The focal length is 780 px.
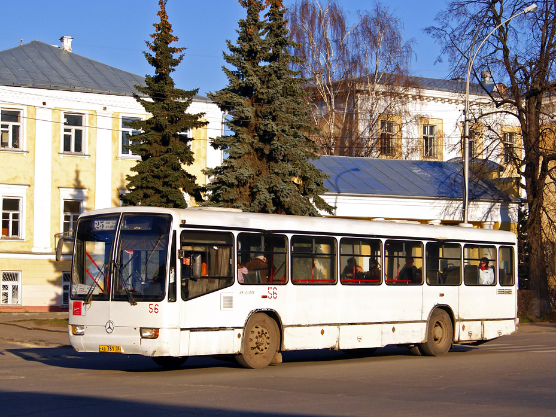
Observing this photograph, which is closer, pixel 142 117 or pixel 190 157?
pixel 190 157

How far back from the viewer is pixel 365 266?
51.7 feet

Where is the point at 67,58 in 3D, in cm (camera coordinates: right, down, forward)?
(-1101, -782, 4114)

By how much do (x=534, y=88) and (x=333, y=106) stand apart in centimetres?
1764

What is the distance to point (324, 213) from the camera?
31.8m

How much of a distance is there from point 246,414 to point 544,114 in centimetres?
2769

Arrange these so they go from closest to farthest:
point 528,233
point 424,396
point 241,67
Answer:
point 424,396
point 241,67
point 528,233

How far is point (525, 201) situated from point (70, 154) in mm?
21356

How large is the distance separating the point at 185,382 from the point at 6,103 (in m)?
27.6

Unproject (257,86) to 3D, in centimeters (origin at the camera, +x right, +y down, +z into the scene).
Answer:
(-69, -404, 2592)

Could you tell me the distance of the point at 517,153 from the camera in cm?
3634

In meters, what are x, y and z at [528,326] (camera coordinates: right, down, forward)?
(9.54, 4.48, 29.61)

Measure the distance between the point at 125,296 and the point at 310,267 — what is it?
3.75 meters

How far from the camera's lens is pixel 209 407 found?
924 cm

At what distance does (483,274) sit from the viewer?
18275 millimetres

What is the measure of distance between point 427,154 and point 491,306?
3757cm

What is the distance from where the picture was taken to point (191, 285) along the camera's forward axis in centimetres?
1271

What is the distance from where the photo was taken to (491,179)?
37.0m

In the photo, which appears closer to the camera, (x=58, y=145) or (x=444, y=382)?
(x=444, y=382)

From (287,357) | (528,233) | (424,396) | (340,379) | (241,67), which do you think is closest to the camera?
(424,396)

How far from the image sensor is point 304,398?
1007 cm

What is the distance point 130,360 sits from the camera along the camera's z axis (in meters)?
16.1

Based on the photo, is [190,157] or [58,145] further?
[58,145]
